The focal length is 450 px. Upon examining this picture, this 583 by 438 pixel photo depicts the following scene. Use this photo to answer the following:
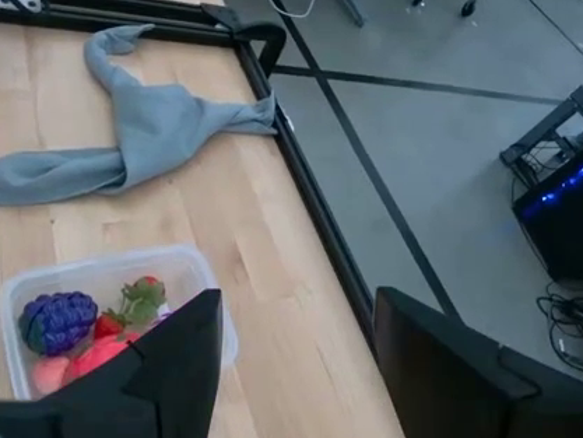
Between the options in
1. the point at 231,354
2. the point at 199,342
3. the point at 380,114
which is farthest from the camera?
the point at 380,114

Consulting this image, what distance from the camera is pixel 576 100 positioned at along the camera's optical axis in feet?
7.889

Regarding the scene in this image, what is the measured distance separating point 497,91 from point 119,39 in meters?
3.183

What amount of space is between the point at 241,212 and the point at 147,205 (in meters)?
0.110

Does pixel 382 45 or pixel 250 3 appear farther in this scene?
pixel 382 45

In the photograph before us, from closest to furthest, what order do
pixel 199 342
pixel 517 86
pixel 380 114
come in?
pixel 199 342 < pixel 380 114 < pixel 517 86

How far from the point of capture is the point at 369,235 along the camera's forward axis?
1.890 m

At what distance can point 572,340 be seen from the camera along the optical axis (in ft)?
6.713

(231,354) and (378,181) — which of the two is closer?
(231,354)

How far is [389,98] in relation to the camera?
8.483 ft

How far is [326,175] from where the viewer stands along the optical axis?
198.5 centimetres

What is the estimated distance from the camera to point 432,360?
0.078m

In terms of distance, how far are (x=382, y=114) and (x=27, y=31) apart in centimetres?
210.4

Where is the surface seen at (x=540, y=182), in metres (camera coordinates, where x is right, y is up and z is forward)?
(1.249, 0.182, 2.396)

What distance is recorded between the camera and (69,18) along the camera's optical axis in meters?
0.571

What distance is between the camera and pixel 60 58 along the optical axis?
0.547 metres

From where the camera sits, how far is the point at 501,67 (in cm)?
352.1

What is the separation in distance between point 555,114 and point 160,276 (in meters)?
2.653

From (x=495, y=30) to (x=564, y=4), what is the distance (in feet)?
6.315

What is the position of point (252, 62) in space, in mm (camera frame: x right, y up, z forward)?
(-61, 236, 686)

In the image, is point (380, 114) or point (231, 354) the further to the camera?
point (380, 114)

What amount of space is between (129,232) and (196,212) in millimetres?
82

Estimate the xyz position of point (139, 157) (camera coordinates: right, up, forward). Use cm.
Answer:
(-16.2, 6.5, 46.8)
